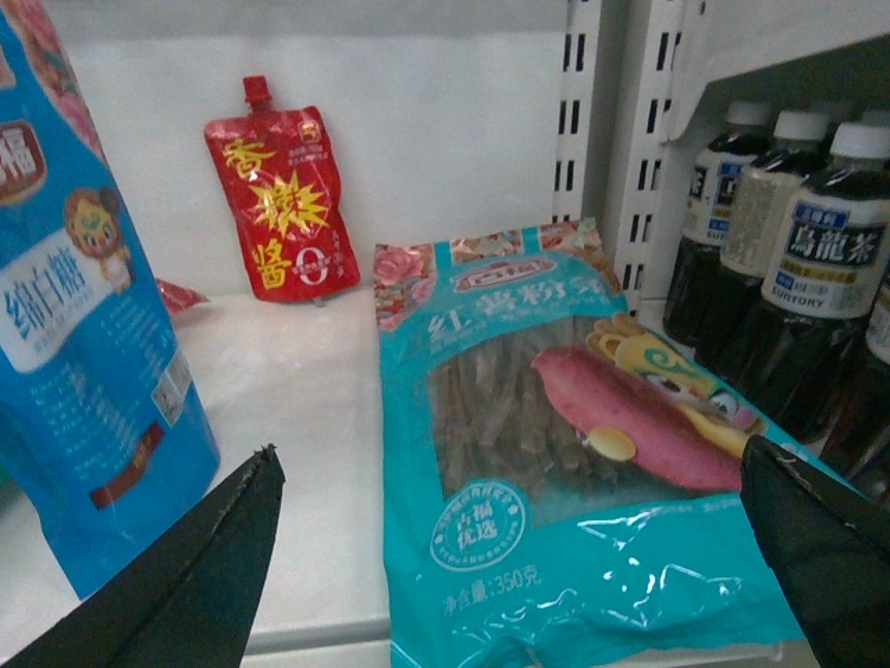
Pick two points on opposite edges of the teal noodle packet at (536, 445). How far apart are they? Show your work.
True size ≈ 19.6 cm
Endpoints: (384, 451), (789, 437)
Size in pixels = √((789 - 384)² + (451 - 437)²) = 405 px
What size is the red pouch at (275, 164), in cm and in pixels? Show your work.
True size ≈ 17.5 cm
Endpoints: (248, 77), (317, 299)
Size in pixels = √((317 - 248)² + (299 - 77)²) = 232 px
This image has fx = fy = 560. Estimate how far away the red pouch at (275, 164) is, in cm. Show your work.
Distance = focal length × true size / size in pixels = 560 × 17.5 / 232 = 42.2 cm
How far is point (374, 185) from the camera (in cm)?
47.0
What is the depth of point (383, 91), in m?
0.44
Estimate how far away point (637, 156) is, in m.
0.49
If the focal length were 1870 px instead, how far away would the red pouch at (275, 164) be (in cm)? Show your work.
Distance = focal length × true size / size in pixels = 1870 × 17.5 / 232 = 141.1 cm
